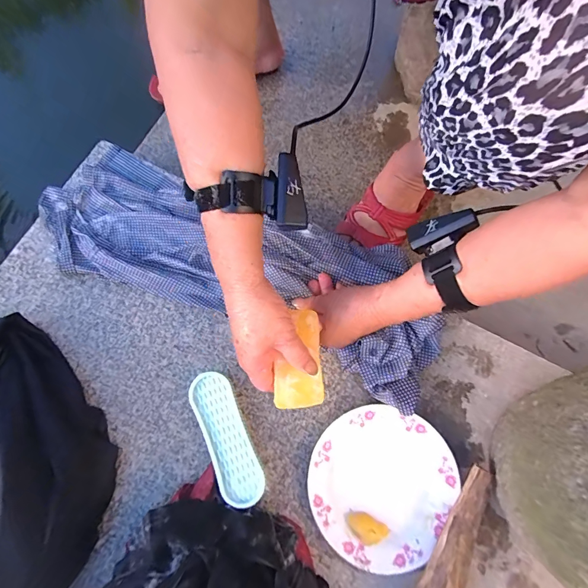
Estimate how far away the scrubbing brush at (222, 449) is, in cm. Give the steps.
Edge pixels: (205, 372), (250, 507)
Actual span across the line of sight: about 17.1 cm
Apparent span = sqrt((250 - 205)^2 + (507 - 372)^2) = 142 px
Focal length: about 360 px
Distance from the camera = focal length * actual span / apparent span = 360 * 17.1 / 142 = 43.4 cm
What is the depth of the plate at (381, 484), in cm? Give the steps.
Edge pixels: (383, 404), (383, 575)
Actual span across the line of sight: about 20.4 cm
Apparent span = 575 - 404 = 171 px
Distance from the camera = focal length * actual span / apparent span = 360 * 20.4 / 171 = 42.9 cm
